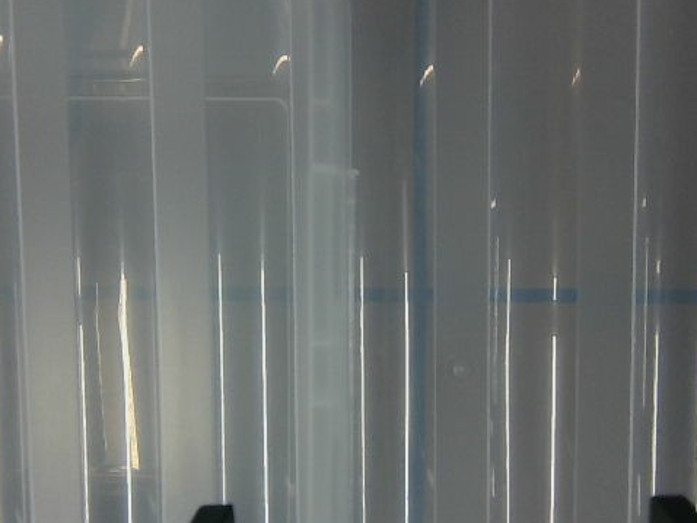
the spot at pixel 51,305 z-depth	0.490m.
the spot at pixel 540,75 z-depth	0.463m.
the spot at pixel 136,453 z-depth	0.491m.
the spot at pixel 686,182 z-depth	0.461m.
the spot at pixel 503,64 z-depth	0.464m.
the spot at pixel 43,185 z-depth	0.486m.
